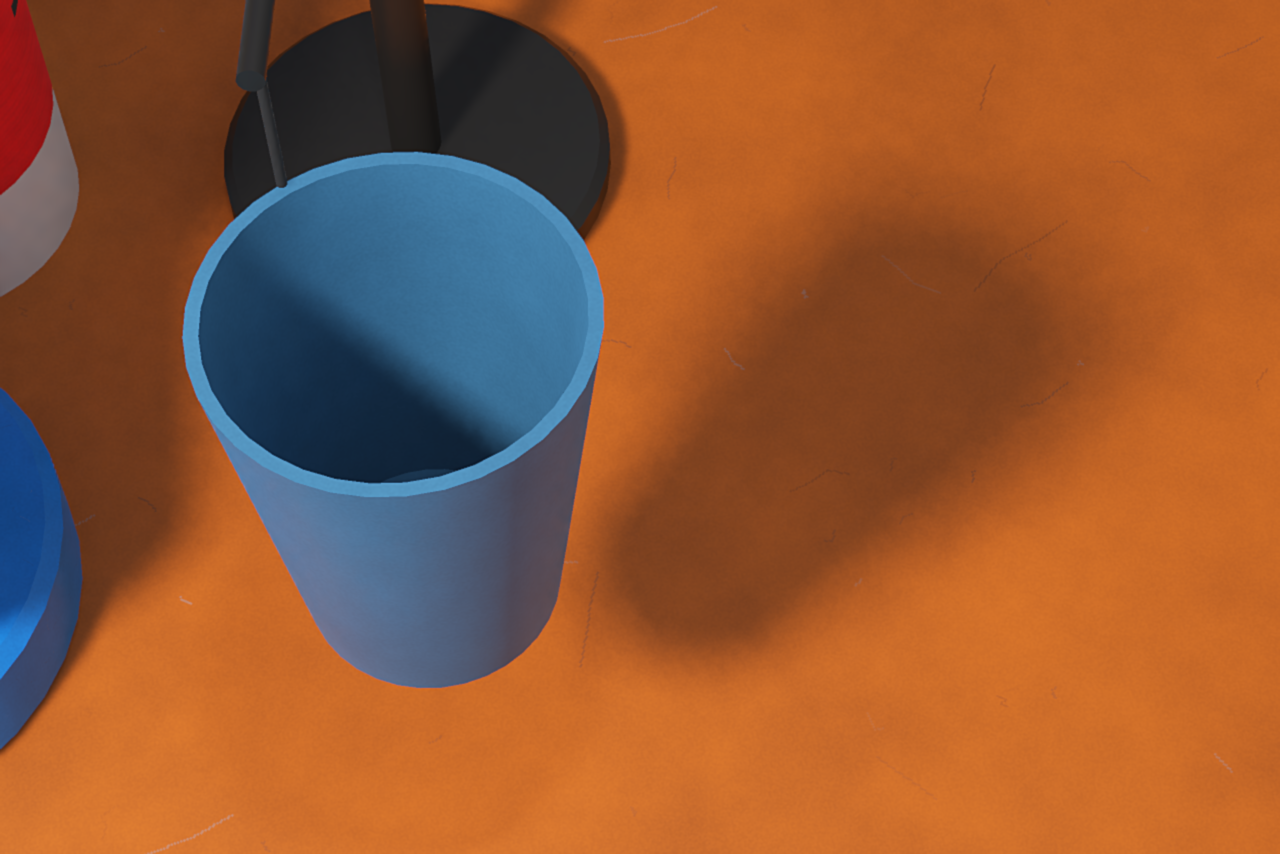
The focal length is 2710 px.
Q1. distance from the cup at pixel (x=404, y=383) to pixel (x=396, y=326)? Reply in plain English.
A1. 19 millimeters or so.

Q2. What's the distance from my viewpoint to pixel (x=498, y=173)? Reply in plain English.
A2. I'd estimate 545 millimeters.

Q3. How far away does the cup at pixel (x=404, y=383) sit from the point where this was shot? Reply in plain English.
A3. Its depth is about 598 millimeters.

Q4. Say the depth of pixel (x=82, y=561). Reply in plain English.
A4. About 757 millimeters.

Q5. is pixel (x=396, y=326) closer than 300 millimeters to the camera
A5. No

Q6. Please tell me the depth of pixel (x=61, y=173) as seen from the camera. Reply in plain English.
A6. The depth is 807 millimeters.

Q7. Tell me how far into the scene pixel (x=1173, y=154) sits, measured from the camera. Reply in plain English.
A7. About 829 millimeters.

